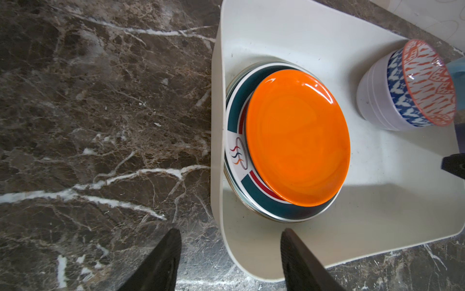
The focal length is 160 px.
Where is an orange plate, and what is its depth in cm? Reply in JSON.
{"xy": [296, 125], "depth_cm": 21.0}
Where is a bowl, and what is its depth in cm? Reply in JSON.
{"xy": [422, 90], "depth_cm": 26.0}
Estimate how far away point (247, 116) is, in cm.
17.1
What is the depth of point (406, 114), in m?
0.218
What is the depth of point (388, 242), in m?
0.187
